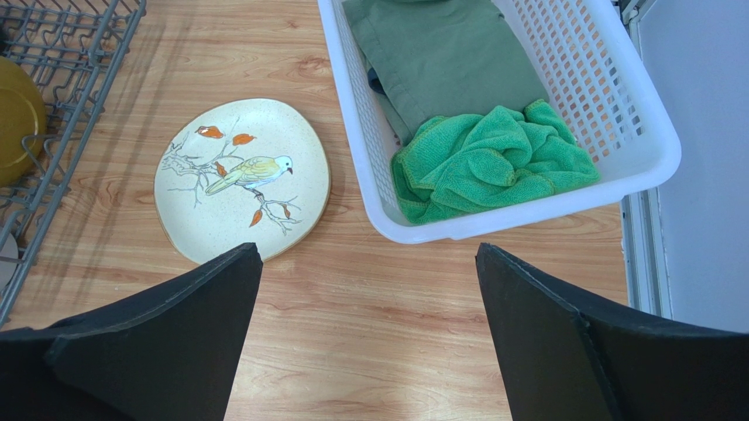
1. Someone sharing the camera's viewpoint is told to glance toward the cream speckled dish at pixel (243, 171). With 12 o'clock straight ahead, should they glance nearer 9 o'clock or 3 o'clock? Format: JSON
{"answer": "9 o'clock"}
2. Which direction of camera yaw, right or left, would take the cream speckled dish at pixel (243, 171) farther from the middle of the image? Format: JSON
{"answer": "right"}
